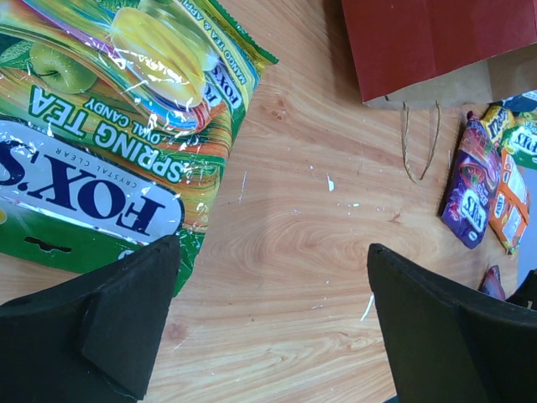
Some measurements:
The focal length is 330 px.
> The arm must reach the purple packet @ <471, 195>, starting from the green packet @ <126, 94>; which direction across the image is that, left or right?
Right
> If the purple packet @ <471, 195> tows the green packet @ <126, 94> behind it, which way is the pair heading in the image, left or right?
Right
